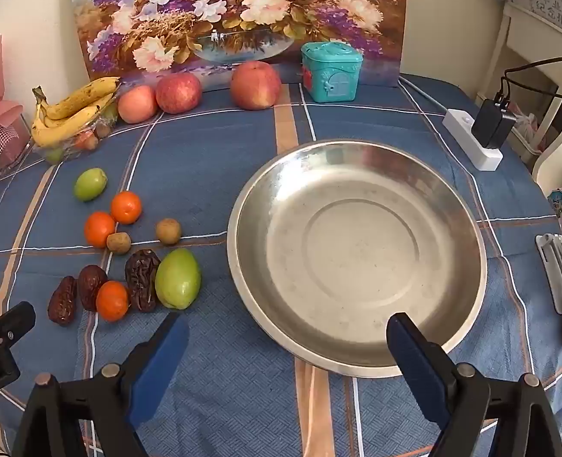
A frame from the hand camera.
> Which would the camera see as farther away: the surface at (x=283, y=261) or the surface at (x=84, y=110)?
Farther: the surface at (x=84, y=110)
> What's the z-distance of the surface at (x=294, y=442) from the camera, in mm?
147 mm from the camera.
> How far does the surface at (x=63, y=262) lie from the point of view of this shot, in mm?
The surface at (x=63, y=262) sits about 242 mm away.
